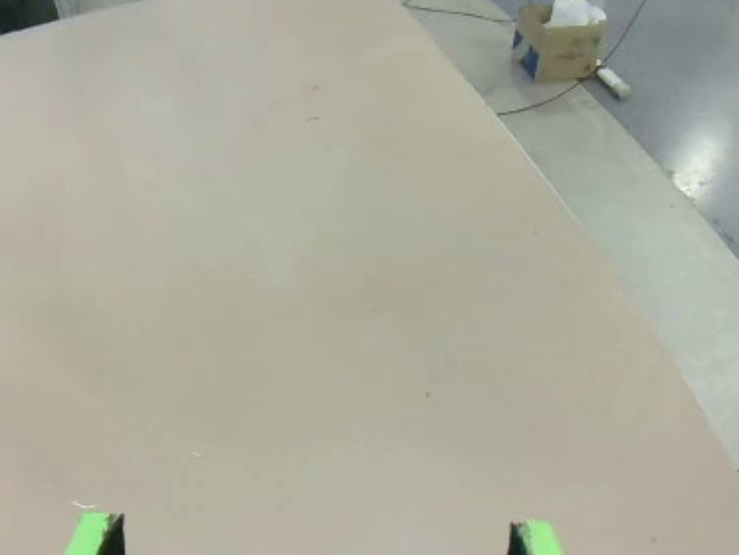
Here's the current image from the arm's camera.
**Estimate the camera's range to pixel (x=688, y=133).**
The range from the camera to pixel (x=688, y=133) is 232.2 cm.

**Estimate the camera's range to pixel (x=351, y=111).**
Pixel (x=351, y=111) sits 75.8 cm from the camera.

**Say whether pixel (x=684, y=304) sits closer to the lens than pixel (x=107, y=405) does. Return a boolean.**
false

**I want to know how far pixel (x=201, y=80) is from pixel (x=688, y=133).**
The distance of pixel (x=201, y=80) from pixel (x=688, y=133) is about 204.2 cm.

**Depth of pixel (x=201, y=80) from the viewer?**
Pixel (x=201, y=80) sits 79.6 cm from the camera.

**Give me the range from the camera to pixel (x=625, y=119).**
Looking through the camera, pixel (x=625, y=119) is about 235.2 cm away.

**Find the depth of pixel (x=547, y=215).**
The depth at pixel (x=547, y=215) is 66.2 cm.

